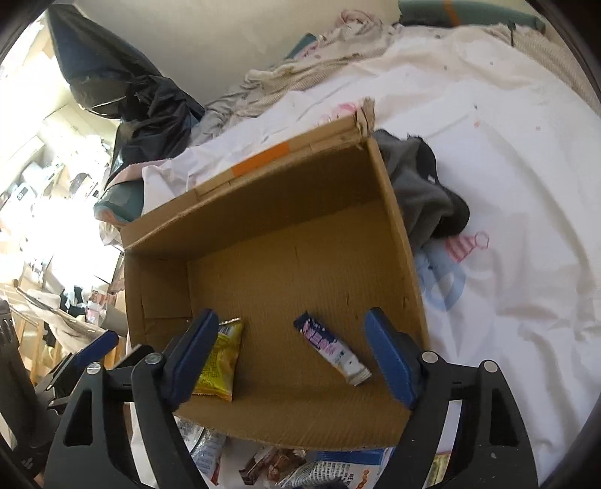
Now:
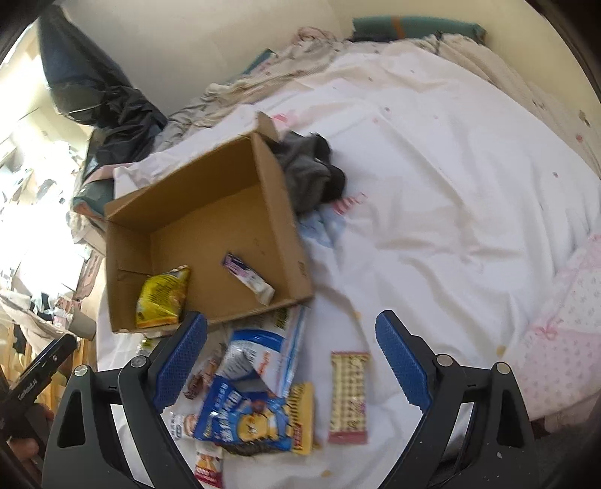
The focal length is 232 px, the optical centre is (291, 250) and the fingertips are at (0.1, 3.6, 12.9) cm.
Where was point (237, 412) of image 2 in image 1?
out of view
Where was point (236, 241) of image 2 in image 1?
[316, 293]
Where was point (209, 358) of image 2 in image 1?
[275, 444]
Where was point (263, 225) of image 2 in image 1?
[358, 276]
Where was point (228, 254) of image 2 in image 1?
[306, 318]
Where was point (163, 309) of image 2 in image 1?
[212, 382]
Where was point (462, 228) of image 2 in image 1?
[583, 296]
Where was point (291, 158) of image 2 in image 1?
[392, 172]
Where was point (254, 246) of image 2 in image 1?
[344, 305]
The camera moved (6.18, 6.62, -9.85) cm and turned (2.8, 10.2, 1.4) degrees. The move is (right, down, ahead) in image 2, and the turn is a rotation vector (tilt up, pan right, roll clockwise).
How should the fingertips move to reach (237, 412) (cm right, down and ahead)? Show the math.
In image 1: out of view, so can't triangulate
Depth ≈ 17.5 cm
Right of the camera ≈ -5.0 cm
Down from the camera ≈ 15.2 cm
From the fingertips = (right, down, depth) - fingertips = (-5.0, 15.2, 17.5) - (0.1, 3.6, 12.9) = (-5.1, 11.6, 4.6) cm
Between the fingers? no
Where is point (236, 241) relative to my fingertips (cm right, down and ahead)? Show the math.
In image 1: (316, 293)
Lens distortion: small
With the camera's turn undone = (316, 293) rotated by (-2.8, -10.2, -1.4) degrees = (276, 305)
Shift in y = 305 - 241 = 64 px
Pixels from centre = 305 - 250 = 55 px
Depth = (focal length * move down - pixels from centre * move ahead) / shift = (232 * 6.62 - 55 * (-9.85)) / 64 = (1535.84 - (-541.75)) / 64 = 2077.59 / 64 = 32.5 cm
Right of the camera ≈ -7.9 cm
Down from the camera ≈ -1.3 cm
From the fingertips = (right, down, depth) - fingertips = (-7.9, -1.3, 32.5) - (0.1, 3.6, 12.9) = (-8.0, -4.9, 19.6) cm
Between the fingers? no
